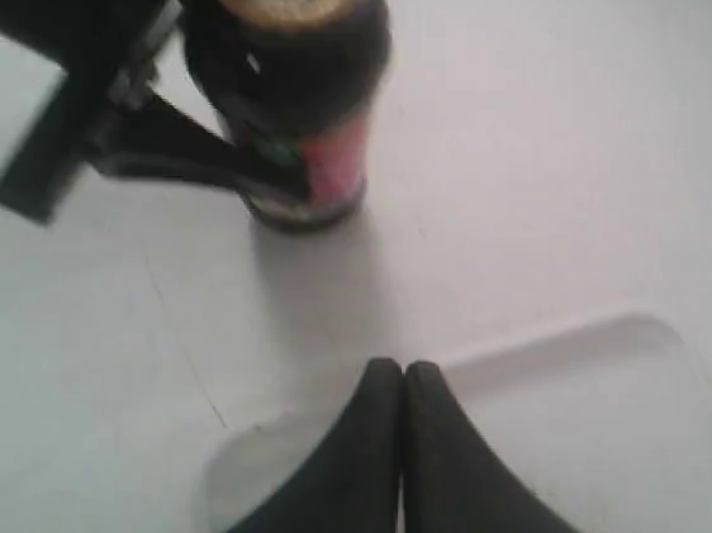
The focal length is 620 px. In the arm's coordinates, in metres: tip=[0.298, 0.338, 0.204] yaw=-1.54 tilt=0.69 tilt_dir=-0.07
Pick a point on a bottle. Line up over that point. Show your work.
Bottle: at (299, 84)
Going straight down, the gripper lands at: (357, 440)
Error right in the image ~ -0.028 m
Error up in the image ~ 0.097 m
Image right, in the arm's axes = (cos(yaw), sin(yaw)) = (cos(-1.54), sin(-1.54)) = (0.031, -1.000)
Image up, in the arm's axes = (-sin(yaw), cos(yaw)) = (1.000, 0.031)
Move = error right * image right + error up * image up = -0.028 * (0.031, -1.000) + 0.097 * (1.000, 0.031) = (0.096, 0.031) m
New position = tip + move = (0.298, 0.338) + (0.096, 0.031) = (0.394, 0.369) m
Length of the move = sqrt(0.096**2 + 0.031**2) = 0.101 m
Lined up before the move (within 0.02 m)? 0.101 >= 0.02, so no
